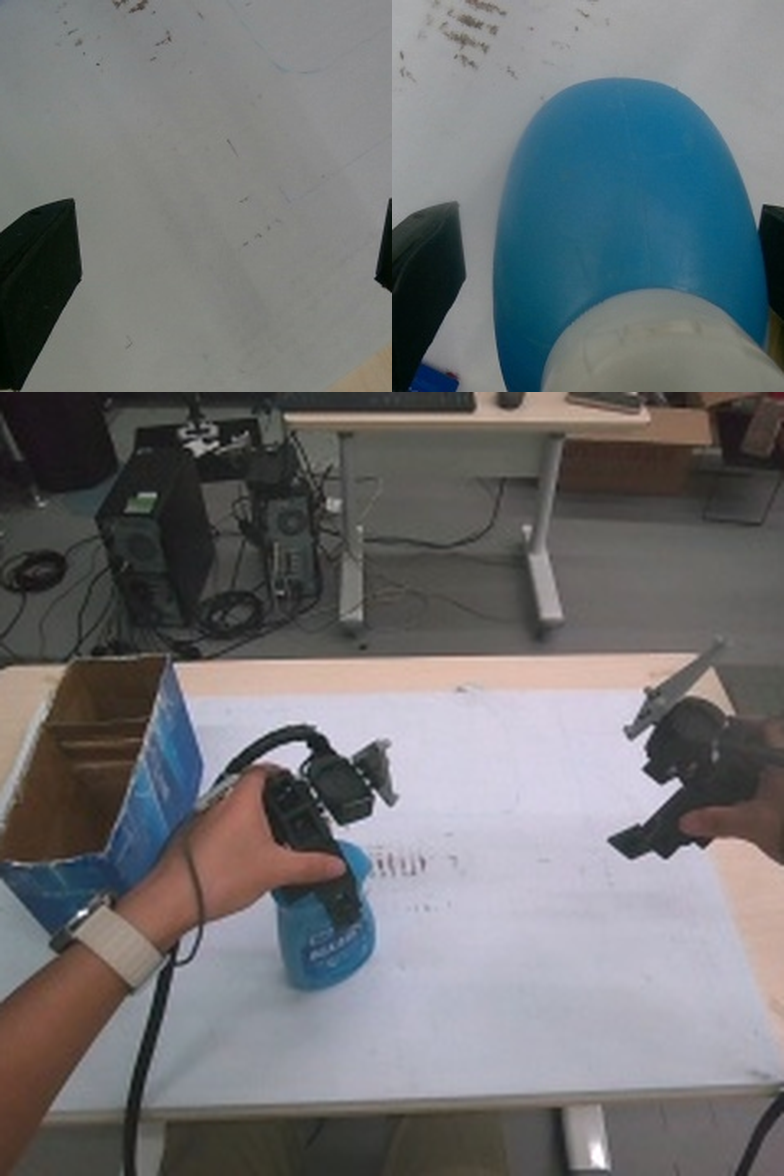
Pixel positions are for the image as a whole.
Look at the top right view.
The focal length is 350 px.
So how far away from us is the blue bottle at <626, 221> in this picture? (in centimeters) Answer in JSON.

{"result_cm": 7.7}

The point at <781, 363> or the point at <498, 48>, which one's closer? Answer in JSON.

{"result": "point at <498, 48>"}

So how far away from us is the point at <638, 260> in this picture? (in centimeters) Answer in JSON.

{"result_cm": 7.2}

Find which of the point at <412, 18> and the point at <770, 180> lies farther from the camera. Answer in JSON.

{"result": "point at <770, 180>"}

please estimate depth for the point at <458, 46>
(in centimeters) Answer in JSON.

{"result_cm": 20.2}

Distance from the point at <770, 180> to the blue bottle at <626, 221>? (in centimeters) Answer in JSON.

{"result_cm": 18.7}

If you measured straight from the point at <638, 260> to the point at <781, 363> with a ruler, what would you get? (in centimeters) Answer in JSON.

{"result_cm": 39.7}

